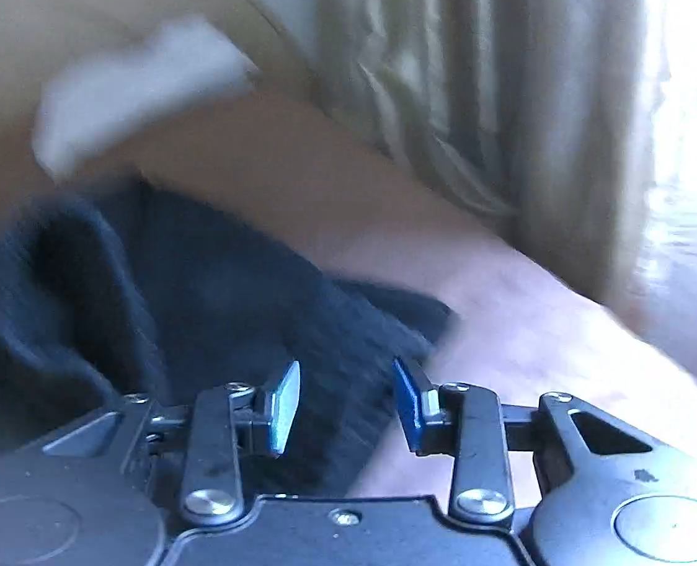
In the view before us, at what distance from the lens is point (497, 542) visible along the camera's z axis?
50 millimetres

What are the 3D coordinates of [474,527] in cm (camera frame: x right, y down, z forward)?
(1.7, 3.3, 5.3)

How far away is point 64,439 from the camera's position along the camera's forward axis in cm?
6.9

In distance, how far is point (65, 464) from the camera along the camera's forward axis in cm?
5.9

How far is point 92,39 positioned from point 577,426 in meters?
0.864

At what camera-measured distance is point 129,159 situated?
520mm

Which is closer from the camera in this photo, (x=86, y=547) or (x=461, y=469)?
(x=86, y=547)

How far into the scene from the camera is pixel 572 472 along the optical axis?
0.062 metres

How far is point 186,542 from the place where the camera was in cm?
5.0

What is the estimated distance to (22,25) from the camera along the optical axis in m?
0.538

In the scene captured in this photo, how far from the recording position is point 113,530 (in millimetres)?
47

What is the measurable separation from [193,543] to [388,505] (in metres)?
0.027

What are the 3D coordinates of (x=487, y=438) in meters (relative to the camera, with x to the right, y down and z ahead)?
(0.024, 0.027, 0.074)

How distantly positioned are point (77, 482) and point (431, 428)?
72mm

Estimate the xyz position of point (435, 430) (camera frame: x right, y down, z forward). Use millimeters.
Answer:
(19, 33, 98)

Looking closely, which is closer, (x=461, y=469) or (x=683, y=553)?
(x=683, y=553)

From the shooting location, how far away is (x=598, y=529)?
1.88 inches

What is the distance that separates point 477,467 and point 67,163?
642 mm

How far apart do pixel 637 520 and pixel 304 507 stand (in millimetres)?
47
